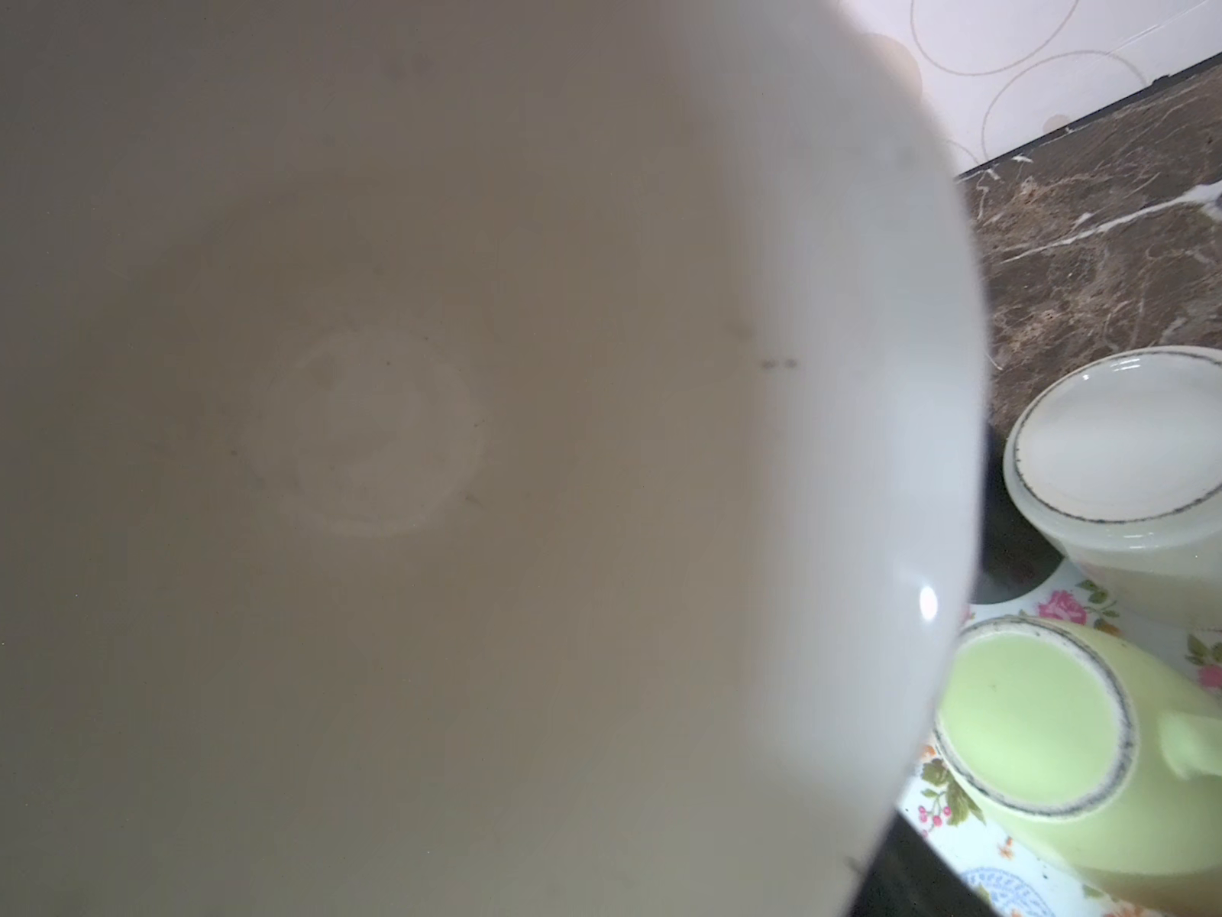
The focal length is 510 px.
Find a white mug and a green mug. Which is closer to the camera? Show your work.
White mug: pixel (1168, 472), depth ≈ 17.8 cm
Green mug: pixel (1158, 797), depth ≈ 14.1 cm
Depths: 14.1 < 17.8
Answer: green mug
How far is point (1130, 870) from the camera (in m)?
0.152
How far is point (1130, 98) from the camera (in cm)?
36.0
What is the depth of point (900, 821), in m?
0.069
